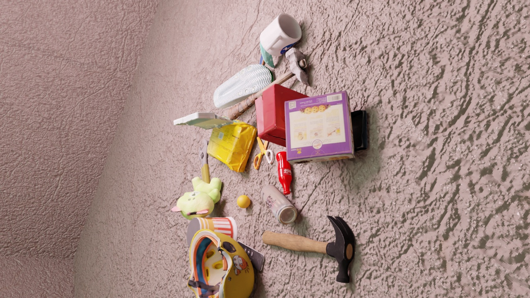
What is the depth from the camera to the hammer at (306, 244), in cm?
90.8
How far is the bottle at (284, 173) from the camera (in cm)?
101.7
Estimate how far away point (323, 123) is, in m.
0.821
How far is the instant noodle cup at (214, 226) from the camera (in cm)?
119.5
